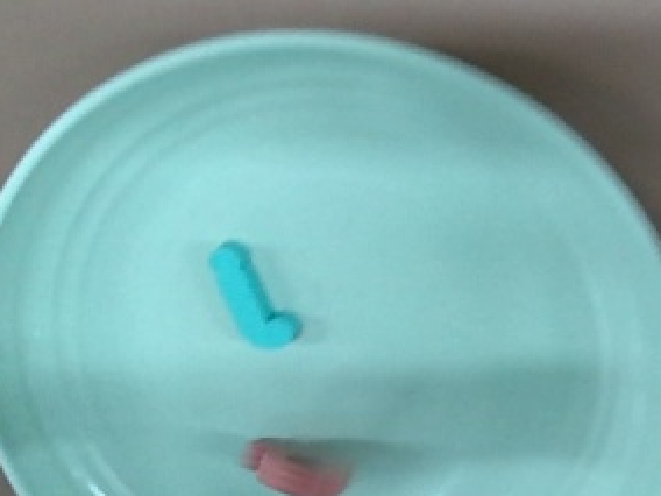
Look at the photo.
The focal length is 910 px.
Question: Is point (429, 254) at less than 4 inches from the camera? Answer yes or no.
Answer: No.

Question: What depth would a depth sensor at the camera report for the green plate at (601, 301) in inches? Just the number.
Answer: 9.3

Question: How far is point (17, 140) from where the picture was taken in inches? Just the number.
Answer: 10.4

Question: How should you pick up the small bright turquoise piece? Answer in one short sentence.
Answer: Close your gripper gently across the narrow sides of its long straight part and lift it straight up.

Question: How far into the scene is point (510, 401), counting from the camera in inches? Just the number.
Answer: 10.1

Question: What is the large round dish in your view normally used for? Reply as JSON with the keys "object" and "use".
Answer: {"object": "plate", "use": "holding or serving food"}

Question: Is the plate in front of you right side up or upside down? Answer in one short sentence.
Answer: The plate is right side up, with small pieces lying on it.

